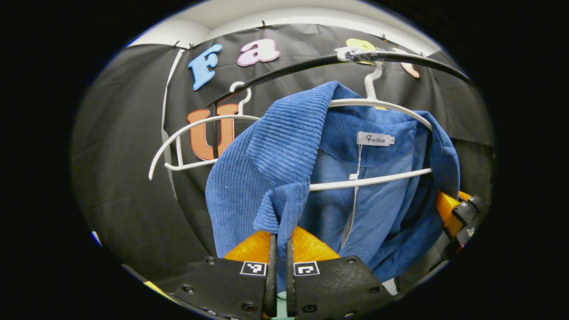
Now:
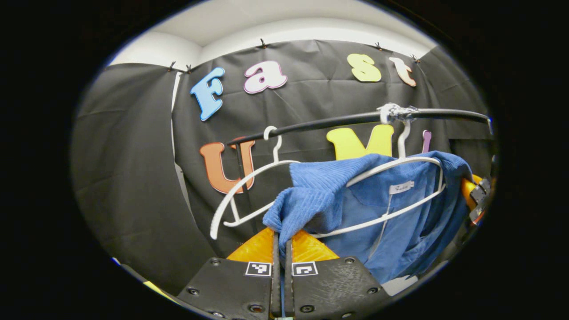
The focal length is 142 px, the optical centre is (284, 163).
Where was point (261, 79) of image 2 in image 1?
[255, 53]
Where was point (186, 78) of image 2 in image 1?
[187, 54]
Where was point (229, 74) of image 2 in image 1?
[226, 50]
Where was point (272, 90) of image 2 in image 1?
[263, 63]
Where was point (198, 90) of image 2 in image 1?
[194, 64]
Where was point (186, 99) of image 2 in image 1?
[183, 72]
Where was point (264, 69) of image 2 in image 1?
[259, 45]
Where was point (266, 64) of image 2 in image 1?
[262, 41]
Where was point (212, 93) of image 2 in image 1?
[207, 66]
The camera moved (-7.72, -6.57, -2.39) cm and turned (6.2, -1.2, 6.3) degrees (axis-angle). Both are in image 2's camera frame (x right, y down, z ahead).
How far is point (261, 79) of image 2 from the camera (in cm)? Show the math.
In image 1: (255, 53)
Lens distortion: too large to triangulate
Depth by eye ~ 54.2 cm
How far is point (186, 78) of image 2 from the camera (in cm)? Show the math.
In image 1: (187, 54)
Lens distortion: too large to triangulate
Depth by eye ~ 56.7 cm
